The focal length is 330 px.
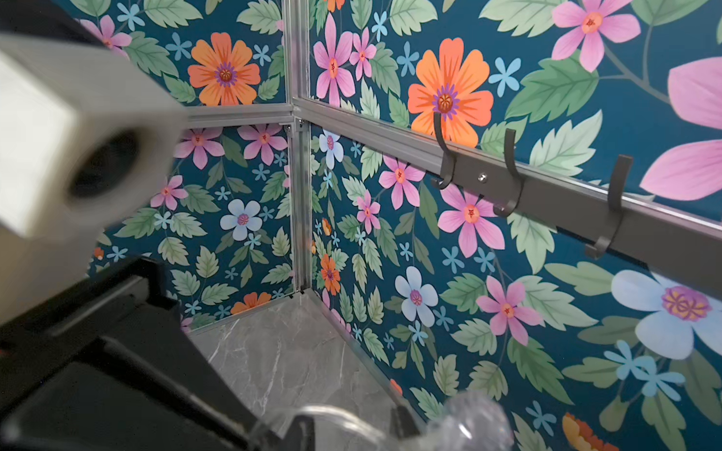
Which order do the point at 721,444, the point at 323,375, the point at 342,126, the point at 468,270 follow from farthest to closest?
the point at 323,375
the point at 342,126
the point at 468,270
the point at 721,444

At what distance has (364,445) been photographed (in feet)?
1.58

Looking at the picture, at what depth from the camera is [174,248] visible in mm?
626

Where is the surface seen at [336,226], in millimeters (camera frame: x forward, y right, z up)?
(651, -49, -2)

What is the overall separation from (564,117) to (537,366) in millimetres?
241

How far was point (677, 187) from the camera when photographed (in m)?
0.24

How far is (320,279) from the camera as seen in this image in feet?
2.48

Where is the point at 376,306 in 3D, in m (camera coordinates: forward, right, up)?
(0.589, 0.028, -0.138)

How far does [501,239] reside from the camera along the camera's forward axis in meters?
0.37

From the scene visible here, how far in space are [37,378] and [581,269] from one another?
1.196ft

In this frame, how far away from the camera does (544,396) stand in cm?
36.0

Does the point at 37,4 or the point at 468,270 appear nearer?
the point at 37,4

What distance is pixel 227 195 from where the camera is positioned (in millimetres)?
650

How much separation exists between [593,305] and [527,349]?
8.9 cm

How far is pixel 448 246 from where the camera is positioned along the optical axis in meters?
0.43

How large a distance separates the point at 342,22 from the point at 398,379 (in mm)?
555
